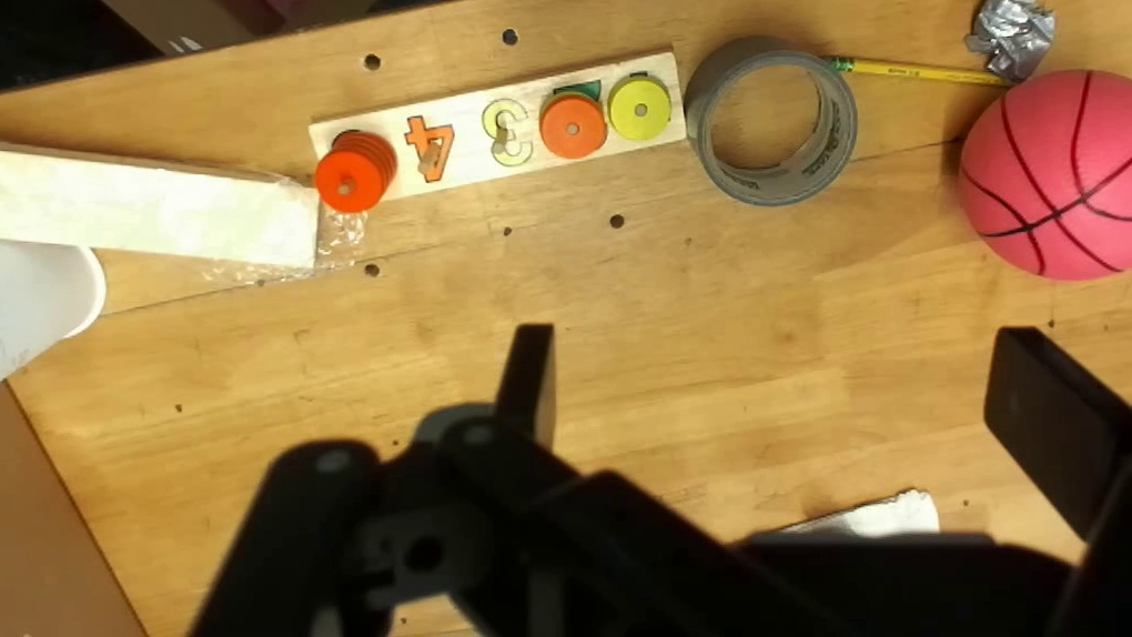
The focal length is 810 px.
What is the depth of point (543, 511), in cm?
9.2
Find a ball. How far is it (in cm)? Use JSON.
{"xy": [1079, 152], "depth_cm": 42.6}
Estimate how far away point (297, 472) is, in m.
0.10
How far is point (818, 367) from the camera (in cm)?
57.4
